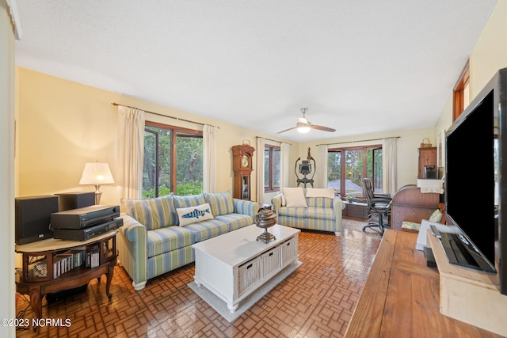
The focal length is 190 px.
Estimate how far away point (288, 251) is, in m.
2.298
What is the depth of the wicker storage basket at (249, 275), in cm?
178.9
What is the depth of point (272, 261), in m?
2.049
